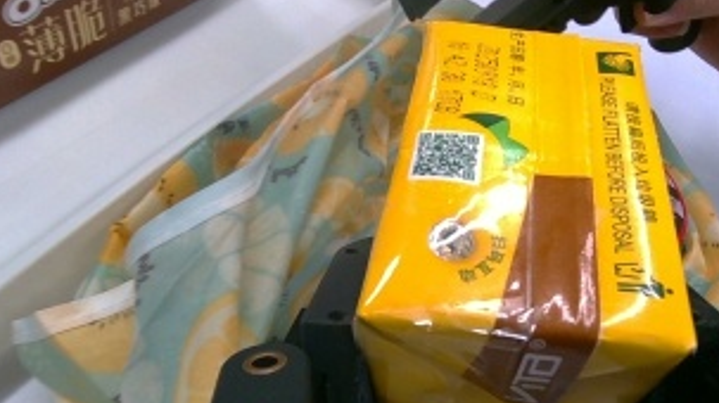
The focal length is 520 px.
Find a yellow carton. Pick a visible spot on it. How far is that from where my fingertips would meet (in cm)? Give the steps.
Where the fingertips would meet: at (482, 279), depth ≈ 11.2 cm
Yellow carton: at (525, 330), depth ≈ 6.5 cm
Forward = object depth − fingertip depth = 6.5 − 11.2 = -4.7 cm
Right of the fingertips ≈ 0.1 cm
Down from the fingertips ≈ 0.6 cm
Total distance = √(forward² + right² + down²) = √((-4.7)² + 0.1² + 0.6²) = 4.7 cm
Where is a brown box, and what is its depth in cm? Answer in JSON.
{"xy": [15, 32], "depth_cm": 19.2}
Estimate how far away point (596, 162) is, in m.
0.081
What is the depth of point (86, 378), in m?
0.136
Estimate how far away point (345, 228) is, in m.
0.178
